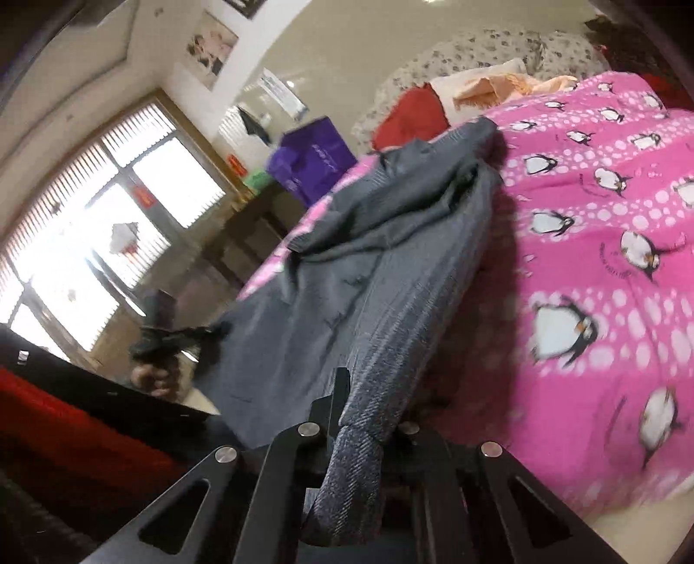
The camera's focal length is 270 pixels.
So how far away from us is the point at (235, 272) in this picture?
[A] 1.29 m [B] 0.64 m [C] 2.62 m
[C]
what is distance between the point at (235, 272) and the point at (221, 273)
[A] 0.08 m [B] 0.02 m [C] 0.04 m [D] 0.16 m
[D]
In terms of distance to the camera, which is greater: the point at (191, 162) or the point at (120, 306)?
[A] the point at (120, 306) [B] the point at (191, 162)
[B]
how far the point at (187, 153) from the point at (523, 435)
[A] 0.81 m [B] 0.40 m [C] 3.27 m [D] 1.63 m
[C]
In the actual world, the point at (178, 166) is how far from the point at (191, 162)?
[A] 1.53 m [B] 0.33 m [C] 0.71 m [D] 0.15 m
[D]
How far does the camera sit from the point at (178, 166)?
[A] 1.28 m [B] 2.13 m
[B]
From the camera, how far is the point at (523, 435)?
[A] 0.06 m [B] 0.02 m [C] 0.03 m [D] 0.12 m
[D]
